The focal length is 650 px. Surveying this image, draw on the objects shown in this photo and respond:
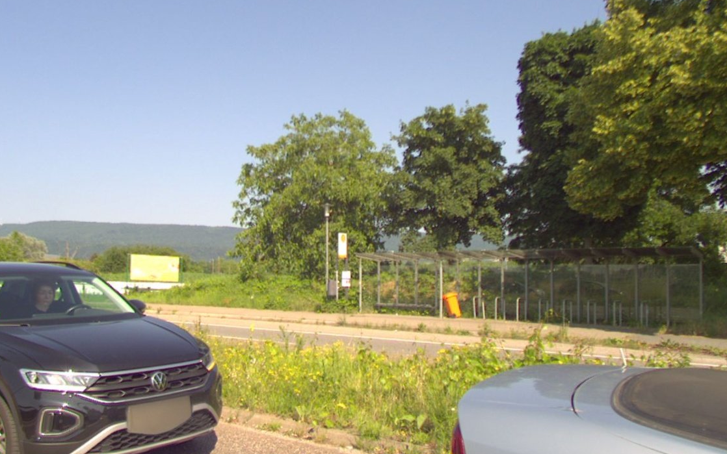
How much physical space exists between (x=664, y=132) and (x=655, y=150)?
1.80 feet

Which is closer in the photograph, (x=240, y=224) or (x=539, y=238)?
(x=240, y=224)

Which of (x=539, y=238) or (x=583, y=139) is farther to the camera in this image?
(x=539, y=238)

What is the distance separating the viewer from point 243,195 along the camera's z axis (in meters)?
37.3

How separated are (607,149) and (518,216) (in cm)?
1404

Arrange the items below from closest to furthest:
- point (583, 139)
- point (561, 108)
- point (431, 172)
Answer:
point (583, 139) → point (561, 108) → point (431, 172)

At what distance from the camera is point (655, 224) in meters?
33.3

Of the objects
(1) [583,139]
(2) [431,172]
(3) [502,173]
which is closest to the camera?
(1) [583,139]

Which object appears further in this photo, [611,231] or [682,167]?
[611,231]

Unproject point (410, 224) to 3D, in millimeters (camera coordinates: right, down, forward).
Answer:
(2361, -108, 33987)

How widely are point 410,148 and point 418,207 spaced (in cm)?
395

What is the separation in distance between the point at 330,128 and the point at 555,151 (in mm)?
11227

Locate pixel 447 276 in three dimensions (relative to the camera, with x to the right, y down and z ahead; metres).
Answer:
(4.09, 2.39, 32.93)

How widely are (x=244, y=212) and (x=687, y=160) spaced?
24865 mm

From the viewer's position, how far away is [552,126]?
98.5 ft

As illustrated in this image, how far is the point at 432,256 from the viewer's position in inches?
1074

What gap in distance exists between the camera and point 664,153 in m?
19.8

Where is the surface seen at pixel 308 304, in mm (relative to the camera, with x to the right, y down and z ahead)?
(-2468, 3370, 28633)

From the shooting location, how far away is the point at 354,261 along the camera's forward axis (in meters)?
33.9

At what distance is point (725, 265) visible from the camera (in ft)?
117

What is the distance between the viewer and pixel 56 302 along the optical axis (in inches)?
237

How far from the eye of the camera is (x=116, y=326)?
15.9 ft

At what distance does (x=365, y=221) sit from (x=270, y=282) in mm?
5842
